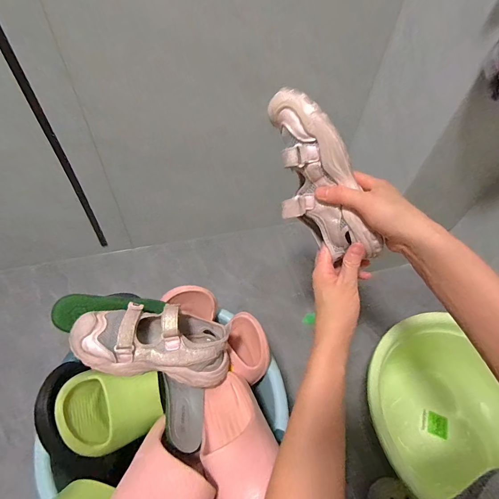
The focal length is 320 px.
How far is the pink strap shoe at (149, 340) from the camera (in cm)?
47.7
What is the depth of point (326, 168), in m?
0.35
